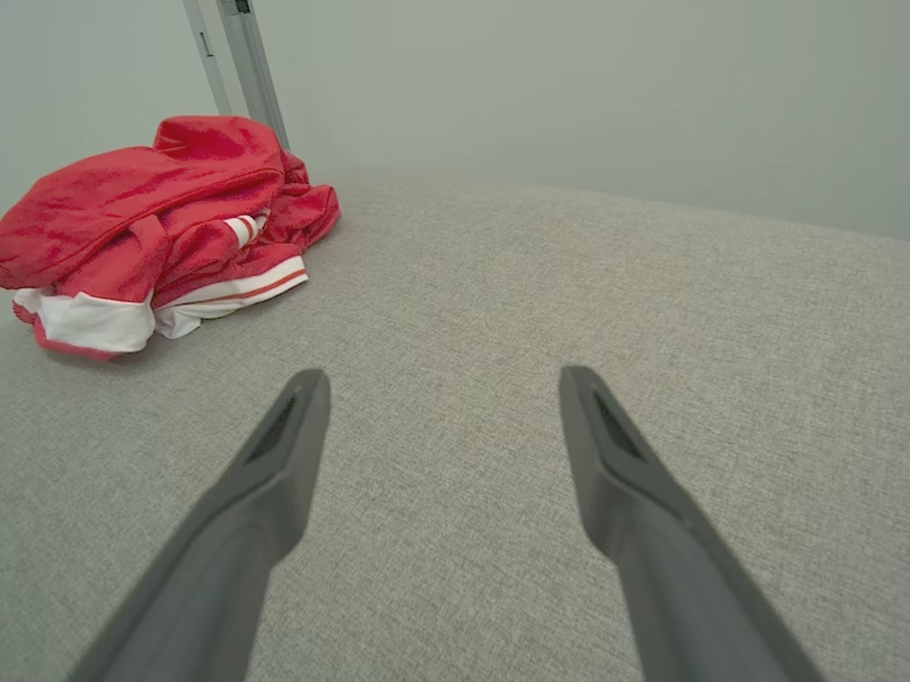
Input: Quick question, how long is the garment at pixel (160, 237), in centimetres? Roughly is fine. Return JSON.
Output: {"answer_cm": 22}
